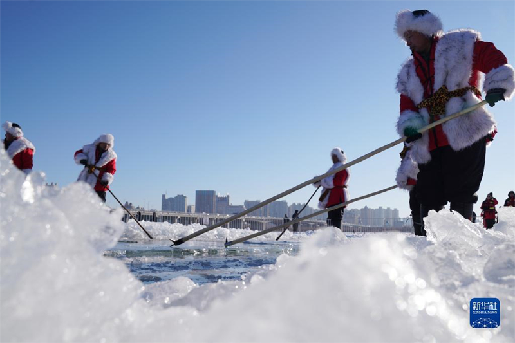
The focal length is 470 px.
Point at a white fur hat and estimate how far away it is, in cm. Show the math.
Position in the image: (418, 23)
Opposite edges: (395, 20), (441, 25)
Size in pixels = √((441 − 395)² + (25 − 20)²) = 46 px
Physical size ≈ 35.1 cm
Distance from the camera = focal length × physical size / size in pixels = 470 × 35.1 / 46 = 358.6 cm
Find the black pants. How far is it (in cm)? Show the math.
Position in the image: (451, 175)
Opposite edges: (418, 199), (485, 150)
Size in pixels = √((485 − 418)² + (199 − 150)²) = 83 px
Physical size ≈ 58.7 cm
Distance from the camera = focal length × physical size / size in pixels = 470 × 58.7 / 83 = 332.4 cm
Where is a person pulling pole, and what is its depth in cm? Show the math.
Position in the image: (326, 175)
Opposite edges: (172, 244), (486, 103)
Size in pixels = √((486 − 172)² + (244 − 103)²) = 344 px
Physical size ≈ 231.1 cm
Distance from the camera = focal length × physical size / size in pixels = 470 × 231.1 / 344 = 315.7 cm
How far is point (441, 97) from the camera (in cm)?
340.0
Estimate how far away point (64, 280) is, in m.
1.571
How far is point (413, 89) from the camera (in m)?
3.637
